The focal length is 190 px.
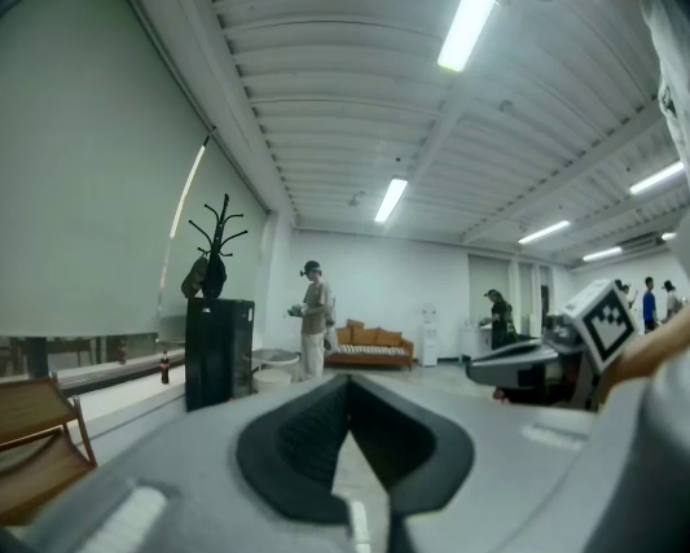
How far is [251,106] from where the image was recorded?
56.90 inches

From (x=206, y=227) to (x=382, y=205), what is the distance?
216.4 centimetres

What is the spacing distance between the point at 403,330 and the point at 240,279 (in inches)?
122.73

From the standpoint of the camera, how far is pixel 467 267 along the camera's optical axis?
412.0 cm

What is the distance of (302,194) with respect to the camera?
3.08 m

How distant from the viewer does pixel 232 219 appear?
2027mm

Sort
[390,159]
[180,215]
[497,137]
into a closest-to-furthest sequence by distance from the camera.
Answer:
[180,215], [497,137], [390,159]

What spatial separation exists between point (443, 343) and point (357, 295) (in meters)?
2.11

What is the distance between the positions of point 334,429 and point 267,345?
3201 millimetres

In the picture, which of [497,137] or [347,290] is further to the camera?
[347,290]

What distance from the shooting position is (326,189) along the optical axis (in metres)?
2.92

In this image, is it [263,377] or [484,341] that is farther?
[484,341]

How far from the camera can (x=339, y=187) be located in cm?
284.3

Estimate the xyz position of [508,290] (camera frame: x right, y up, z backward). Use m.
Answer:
(4.194, -0.357, -4.183)

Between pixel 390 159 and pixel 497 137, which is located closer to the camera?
pixel 497 137

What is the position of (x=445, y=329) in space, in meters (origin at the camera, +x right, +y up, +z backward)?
(2.164, -1.133, -3.839)

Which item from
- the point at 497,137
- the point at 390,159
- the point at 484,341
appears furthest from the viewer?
the point at 484,341

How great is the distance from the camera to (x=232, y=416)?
6.3cm

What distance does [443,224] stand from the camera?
3736mm

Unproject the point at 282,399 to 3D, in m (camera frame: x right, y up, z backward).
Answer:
(-0.026, -0.053, -0.073)

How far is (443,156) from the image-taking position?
196.0 centimetres

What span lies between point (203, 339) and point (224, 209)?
87.0 centimetres

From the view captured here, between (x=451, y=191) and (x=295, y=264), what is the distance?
121.62 inches
